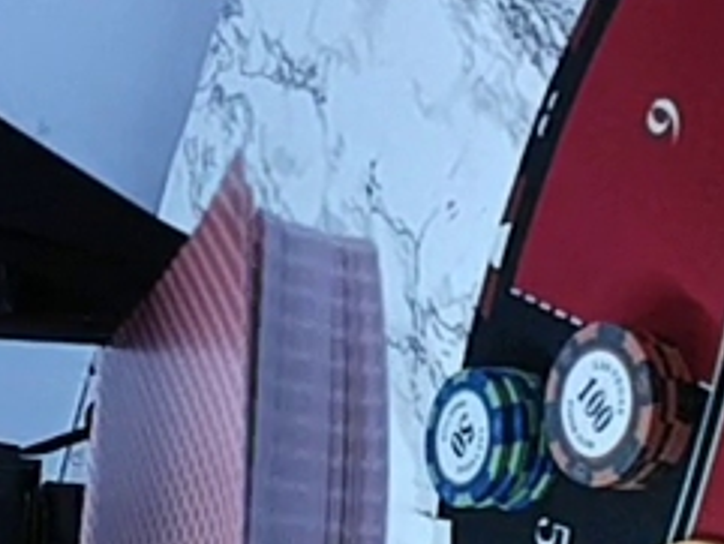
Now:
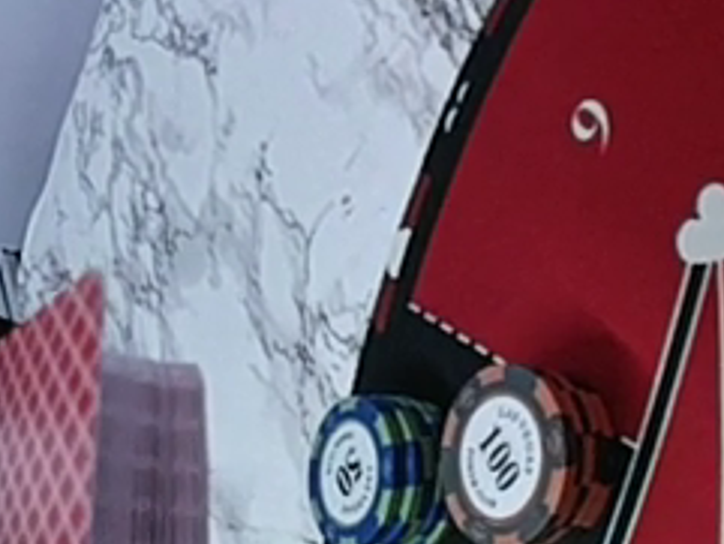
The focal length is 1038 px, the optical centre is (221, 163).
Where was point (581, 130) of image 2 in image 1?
[655, 125]
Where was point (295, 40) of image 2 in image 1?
[399, 67]
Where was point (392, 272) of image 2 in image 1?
[494, 263]
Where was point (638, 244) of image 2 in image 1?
[706, 216]
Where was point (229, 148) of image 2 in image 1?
[340, 169]
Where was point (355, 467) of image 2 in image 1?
[468, 430]
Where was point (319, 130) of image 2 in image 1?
[425, 145]
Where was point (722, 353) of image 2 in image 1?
out of view
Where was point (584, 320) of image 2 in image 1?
[664, 286]
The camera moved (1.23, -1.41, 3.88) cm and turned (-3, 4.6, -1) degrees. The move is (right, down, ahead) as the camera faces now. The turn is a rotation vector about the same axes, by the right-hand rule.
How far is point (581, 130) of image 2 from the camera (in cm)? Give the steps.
In image 1: (655, 125)
Lens distortion: too large to triangulate
Estimated depth ≈ 22.5 cm
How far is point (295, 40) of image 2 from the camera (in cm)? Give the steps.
In image 1: (399, 67)
Lens distortion: small
With the camera's turn undone = (399, 67) rotated by (3, -4.6, 1) degrees = (317, 16)
Parallax in y = 16 − 40 = -24 px
Pixels from centre = 16 − 163 = -147 px
Depth = (focal length × move down − pixels from centre × move ahead) ÷ parallax = (1038 × (-1.41) − (-147) × 3.88) ÷ (-24) = (-1463.58 − (-570.36)) ÷ (-24) = -893.22 ÷ (-24) = 37.2 cm
